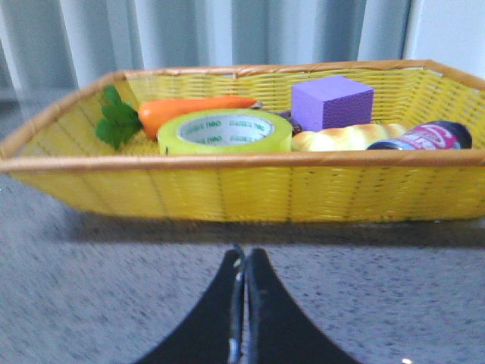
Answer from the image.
Which direction would be a mistaken instruction for sliding from the purple block at (334, 101) over to the tape in this image, right or left? Right
Would light from a torch held at the purple block at (334, 101) have to travel left or right across the picture to reach the tape? Left
